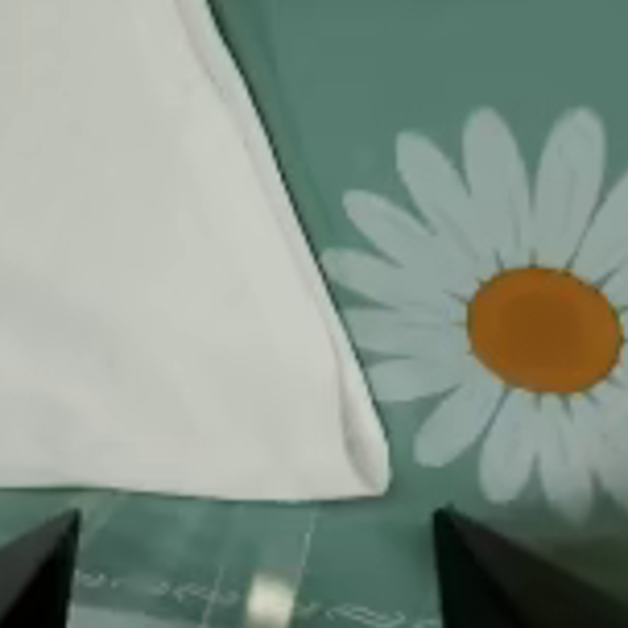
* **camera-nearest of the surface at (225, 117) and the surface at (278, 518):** surface at (225, 117)
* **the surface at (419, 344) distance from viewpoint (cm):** 26.3
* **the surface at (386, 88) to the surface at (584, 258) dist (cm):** 6.2
